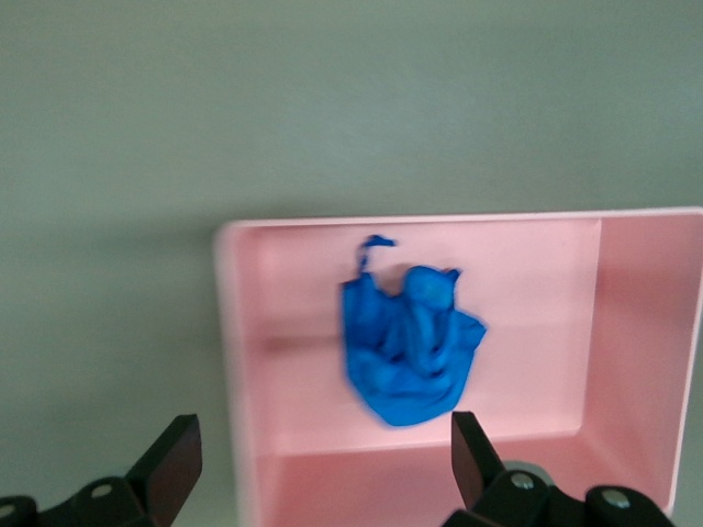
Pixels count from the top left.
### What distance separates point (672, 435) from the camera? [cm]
31.7 cm

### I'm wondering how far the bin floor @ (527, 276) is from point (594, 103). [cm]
15.3 cm

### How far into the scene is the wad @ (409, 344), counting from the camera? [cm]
33.9 cm

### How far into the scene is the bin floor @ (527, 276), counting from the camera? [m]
0.374 m

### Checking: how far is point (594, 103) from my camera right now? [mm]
349 mm

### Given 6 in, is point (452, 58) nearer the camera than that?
nope

